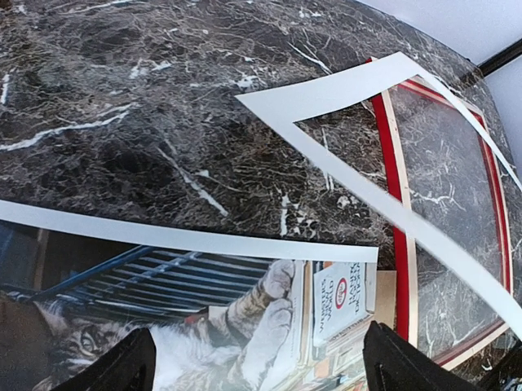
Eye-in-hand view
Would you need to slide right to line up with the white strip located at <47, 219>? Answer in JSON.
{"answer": false}
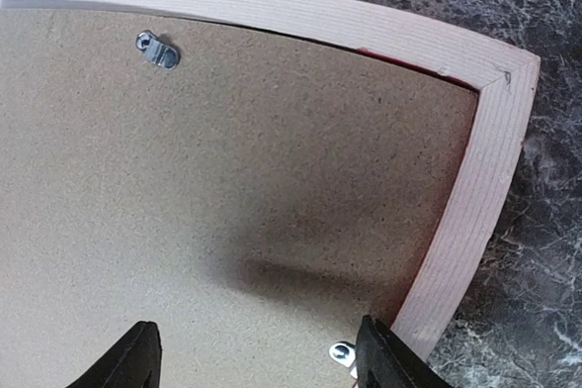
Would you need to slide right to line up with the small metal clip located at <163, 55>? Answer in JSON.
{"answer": false}
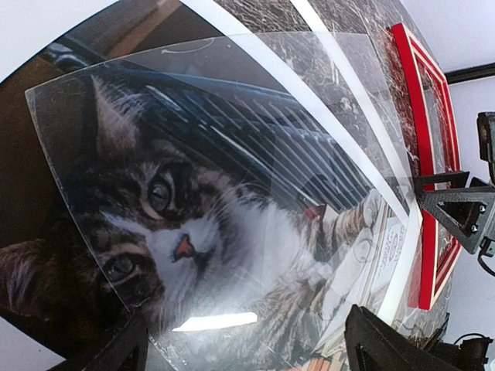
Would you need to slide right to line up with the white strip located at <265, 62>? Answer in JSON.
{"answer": true}
